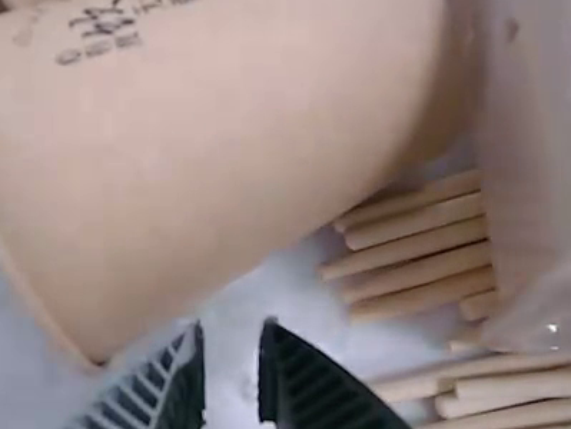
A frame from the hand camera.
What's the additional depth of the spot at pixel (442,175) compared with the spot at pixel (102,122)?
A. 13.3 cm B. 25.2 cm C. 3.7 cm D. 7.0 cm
D.
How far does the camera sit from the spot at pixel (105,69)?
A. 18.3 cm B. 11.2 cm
B.
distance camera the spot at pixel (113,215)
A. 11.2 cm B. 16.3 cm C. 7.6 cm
A.
